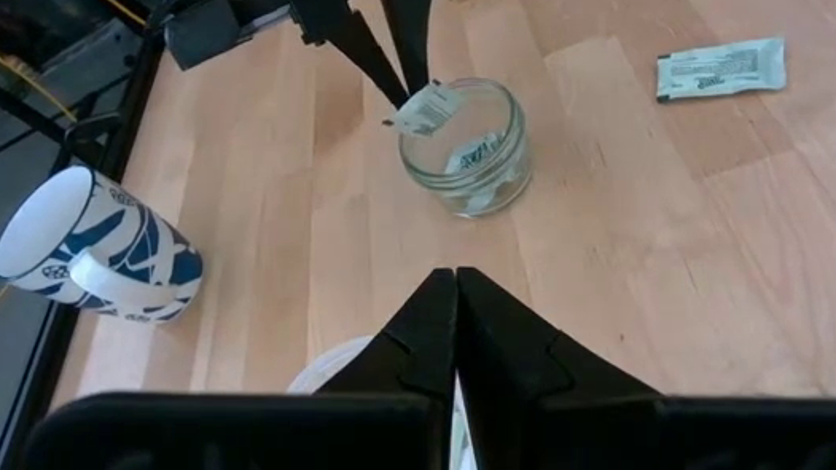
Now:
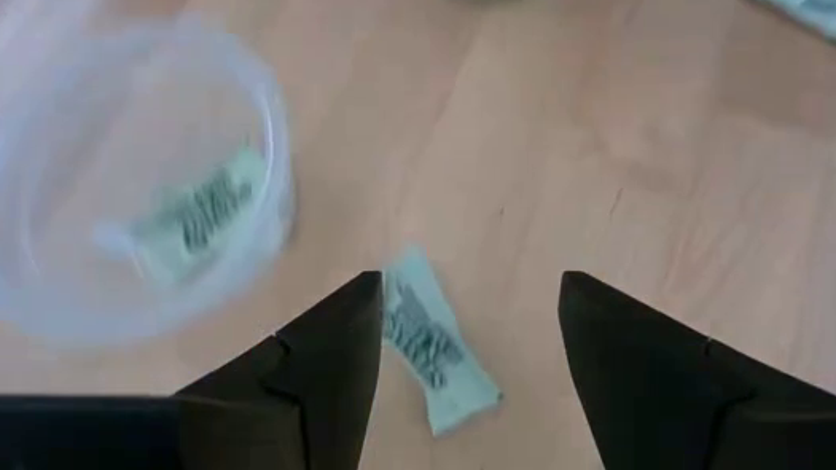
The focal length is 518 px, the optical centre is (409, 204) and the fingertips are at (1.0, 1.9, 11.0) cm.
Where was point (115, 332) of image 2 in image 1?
out of view
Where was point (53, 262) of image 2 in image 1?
out of view
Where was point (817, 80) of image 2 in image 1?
[749, 121]
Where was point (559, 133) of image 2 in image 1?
[615, 256]
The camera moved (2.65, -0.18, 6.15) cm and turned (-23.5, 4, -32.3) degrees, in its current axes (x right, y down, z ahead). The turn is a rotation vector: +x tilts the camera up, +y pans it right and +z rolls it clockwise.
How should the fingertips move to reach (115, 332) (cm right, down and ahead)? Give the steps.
Match in image 1: out of view, so can't triangulate
Depth ≈ 14.6 cm
Right of the camera = (x - centre x) × depth / focal length = (115 - 409) × 14.6 / 518 = -8.3 cm
Down from the camera = (y - centre y) × depth / focal length = (332 - 204) × 14.6 / 518 = 3.6 cm
Offset = (right, down, depth) - fingertips = (-8.3, 3.6, 14.6) - (1.0, 1.9, 11.0) = (-9.3, 1.7, 3.6) cm
Between the fingers? no
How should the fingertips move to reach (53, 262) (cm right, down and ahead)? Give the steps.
Match in image 1: out of view, so can't triangulate
Depth ≈ 18.4 cm
Right of the camera ≈ -12.8 cm
Down from the camera ≈ 2.1 cm
Offset = (right, down, depth) - fingertips = (-12.8, 2.1, 18.4) - (1.0, 1.9, 11.0) = (-13.8, 0.2, 7.4) cm
Between the fingers? no
